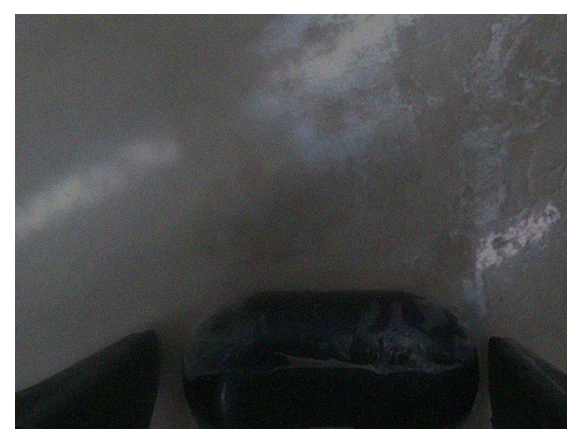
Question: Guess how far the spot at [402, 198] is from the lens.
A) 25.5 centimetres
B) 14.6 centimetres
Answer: B)

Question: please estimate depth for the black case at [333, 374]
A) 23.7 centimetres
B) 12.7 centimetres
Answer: B)

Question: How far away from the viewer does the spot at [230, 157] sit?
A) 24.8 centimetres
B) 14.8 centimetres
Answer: B)

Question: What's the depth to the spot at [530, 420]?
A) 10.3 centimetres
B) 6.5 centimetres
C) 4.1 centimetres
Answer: A)

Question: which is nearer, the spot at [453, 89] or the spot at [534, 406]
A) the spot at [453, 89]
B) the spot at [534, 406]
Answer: B)

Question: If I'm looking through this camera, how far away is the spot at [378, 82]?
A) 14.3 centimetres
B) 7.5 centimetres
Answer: A)

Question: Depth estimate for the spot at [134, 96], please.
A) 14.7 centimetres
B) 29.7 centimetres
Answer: A)

